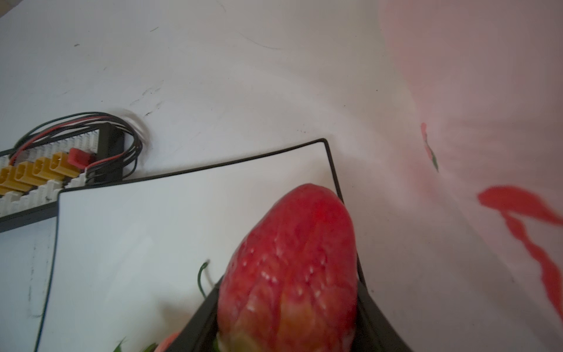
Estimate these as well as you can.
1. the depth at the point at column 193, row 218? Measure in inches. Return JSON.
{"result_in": 6.2}
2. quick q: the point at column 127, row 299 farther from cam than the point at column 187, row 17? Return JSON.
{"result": false}
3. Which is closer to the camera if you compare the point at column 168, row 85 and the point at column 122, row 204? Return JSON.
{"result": "point at column 122, row 204"}
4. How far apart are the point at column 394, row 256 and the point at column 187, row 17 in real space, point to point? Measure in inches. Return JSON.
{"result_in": 13.6}
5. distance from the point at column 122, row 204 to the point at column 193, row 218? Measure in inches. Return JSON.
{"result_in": 2.4}
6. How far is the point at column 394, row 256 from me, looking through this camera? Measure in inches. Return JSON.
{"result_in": 5.8}
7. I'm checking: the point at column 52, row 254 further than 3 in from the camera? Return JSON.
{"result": true}
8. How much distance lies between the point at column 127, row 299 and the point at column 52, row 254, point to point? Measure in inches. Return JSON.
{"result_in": 2.7}
